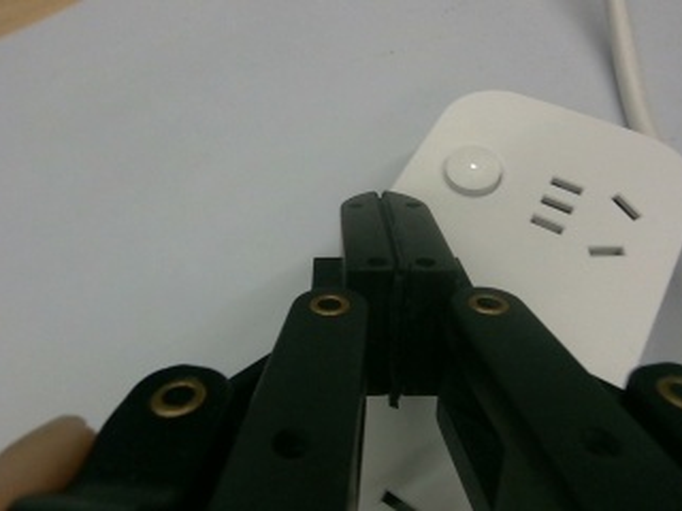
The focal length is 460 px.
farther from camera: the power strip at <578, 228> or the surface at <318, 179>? the surface at <318, 179>
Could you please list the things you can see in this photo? A black gripper, a white power strip with a button and a cord, a pale surface, and what looks like part of a fingertip are in view.
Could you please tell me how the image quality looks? Slightly soft and grainy, with dim lighting.
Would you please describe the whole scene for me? A black gripper with its jaws closed reaches in from the bottom of the photo, over a white power strip on a pale surface. A white cord runs off at the top right, and something that looks like a fingertip shows at the lower left. A bit of a tan surface is visible in the top left corner.
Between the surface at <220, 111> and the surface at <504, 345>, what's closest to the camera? the surface at <504, 345>
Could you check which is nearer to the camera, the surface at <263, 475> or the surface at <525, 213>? the surface at <263, 475>
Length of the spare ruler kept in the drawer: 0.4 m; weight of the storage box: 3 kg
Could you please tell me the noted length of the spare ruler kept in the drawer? 0.4 m
